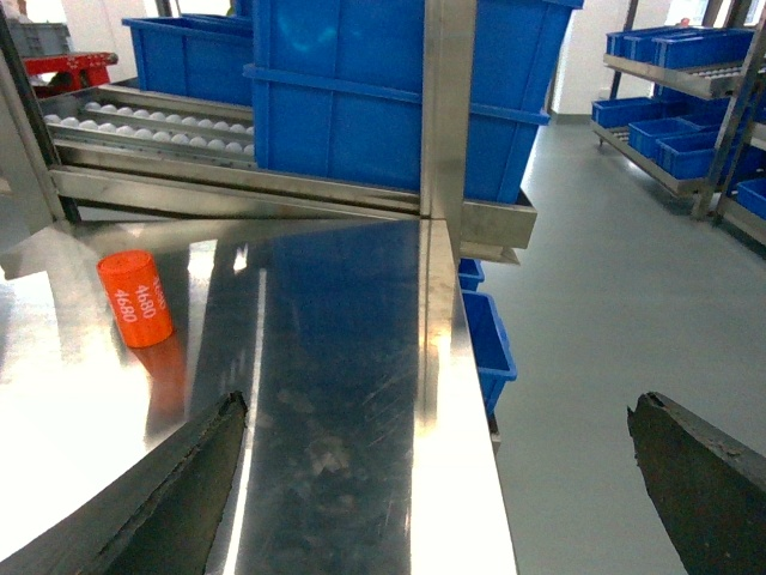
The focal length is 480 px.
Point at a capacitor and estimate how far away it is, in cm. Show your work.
Location: (137, 297)
Endpoints: (121, 252), (150, 346)
Apparent span = sqrt((150 - 121)^2 + (346 - 252)^2) = 98 px
Real span: about 9.3 cm
Distance = focal length * real span / apparent span = 480 * 9.3 / 98 = 45.6 cm
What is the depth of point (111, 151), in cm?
76.1
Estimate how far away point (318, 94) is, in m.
0.747
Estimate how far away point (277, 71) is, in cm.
72.8
